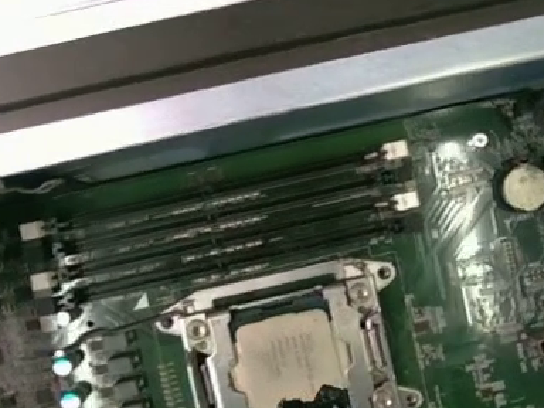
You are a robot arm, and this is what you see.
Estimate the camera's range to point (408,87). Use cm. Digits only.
9.1

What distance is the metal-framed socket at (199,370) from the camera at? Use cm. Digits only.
23.8

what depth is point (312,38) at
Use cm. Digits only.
8.8

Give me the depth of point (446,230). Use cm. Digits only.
24.3

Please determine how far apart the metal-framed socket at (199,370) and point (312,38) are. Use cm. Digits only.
18.2

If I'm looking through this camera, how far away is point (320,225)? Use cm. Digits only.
23.9

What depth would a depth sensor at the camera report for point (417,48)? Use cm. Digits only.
8.9

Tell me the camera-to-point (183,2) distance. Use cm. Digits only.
26.3

